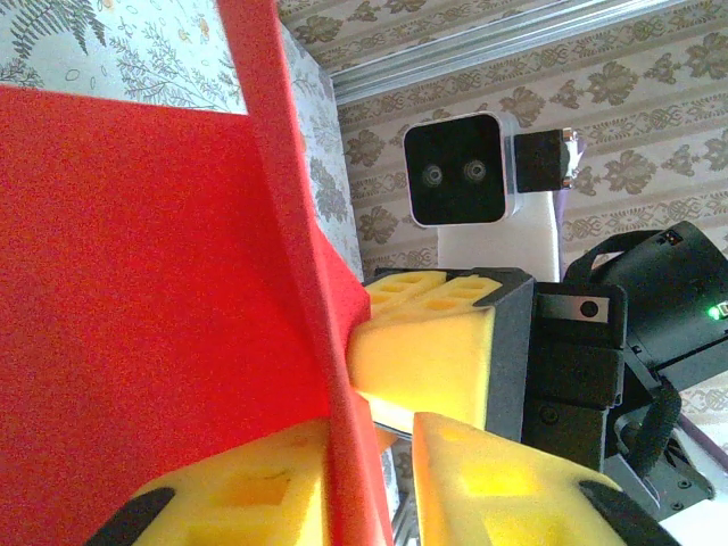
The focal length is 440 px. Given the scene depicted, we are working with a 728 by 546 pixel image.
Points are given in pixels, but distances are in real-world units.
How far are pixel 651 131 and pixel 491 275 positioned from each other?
674 millimetres

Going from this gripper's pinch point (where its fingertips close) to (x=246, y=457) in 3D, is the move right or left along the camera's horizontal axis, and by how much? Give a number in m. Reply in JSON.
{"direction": "left", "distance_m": 0.022}

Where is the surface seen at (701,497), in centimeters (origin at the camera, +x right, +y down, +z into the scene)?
(18.0, 12.1, 23.8)

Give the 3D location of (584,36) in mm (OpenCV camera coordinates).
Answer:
(343, -375, 695)

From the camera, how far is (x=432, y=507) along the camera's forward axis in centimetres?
6.8

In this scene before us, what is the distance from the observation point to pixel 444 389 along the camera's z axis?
0.358ft

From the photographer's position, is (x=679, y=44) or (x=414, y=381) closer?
(x=414, y=381)

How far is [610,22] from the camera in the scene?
68.1 centimetres

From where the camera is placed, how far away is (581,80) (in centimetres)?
69.7

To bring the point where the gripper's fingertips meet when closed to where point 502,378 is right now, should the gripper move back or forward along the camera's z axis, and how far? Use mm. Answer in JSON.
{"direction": "forward", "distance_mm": 29}

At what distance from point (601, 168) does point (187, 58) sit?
60.5cm

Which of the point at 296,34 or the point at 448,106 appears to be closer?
the point at 296,34

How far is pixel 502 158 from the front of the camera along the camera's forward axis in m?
0.164

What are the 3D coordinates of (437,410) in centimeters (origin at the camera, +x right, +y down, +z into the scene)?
(1.7, 3.3, 10.9)

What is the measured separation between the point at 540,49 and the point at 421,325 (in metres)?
0.763

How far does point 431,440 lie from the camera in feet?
0.253

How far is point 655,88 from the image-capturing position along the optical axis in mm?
659

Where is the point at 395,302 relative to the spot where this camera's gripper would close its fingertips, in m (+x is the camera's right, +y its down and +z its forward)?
(0.006, -0.026, 0.036)

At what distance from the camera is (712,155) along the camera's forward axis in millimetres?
629

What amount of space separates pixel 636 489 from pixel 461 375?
176 mm

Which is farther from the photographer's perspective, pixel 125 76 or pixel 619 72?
pixel 619 72

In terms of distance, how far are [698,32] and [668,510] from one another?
0.699m

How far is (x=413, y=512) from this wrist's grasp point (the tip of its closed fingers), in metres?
0.770

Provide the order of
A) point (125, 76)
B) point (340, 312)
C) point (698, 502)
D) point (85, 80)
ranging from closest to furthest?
point (340, 312) → point (698, 502) → point (85, 80) → point (125, 76)

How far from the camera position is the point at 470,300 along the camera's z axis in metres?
0.125

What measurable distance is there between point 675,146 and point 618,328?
64.9 centimetres

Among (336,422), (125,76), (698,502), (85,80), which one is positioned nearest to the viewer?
(336,422)
